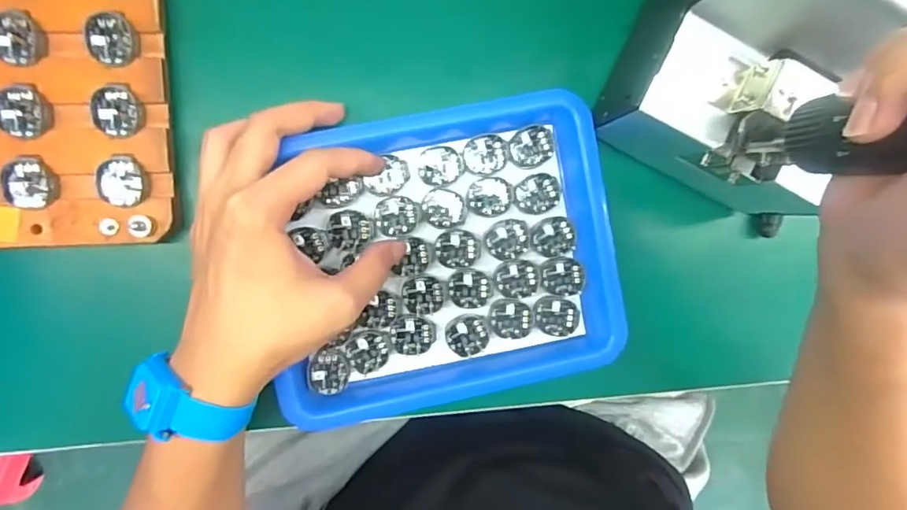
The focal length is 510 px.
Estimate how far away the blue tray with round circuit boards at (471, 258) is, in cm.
31.3
